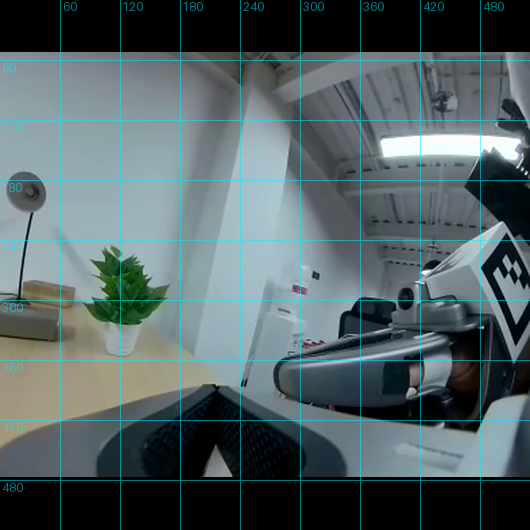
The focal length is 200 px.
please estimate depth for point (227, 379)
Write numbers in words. one thousand two hundred one millimetres
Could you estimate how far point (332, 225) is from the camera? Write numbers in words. two thousand seven hundred fifty-five millimetres
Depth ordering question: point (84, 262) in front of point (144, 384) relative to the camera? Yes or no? no
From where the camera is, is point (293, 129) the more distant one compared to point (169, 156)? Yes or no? yes
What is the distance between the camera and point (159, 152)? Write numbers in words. one thousand thirty-six millimetres
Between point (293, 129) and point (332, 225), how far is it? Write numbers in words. one thousand three hundred four millimetres
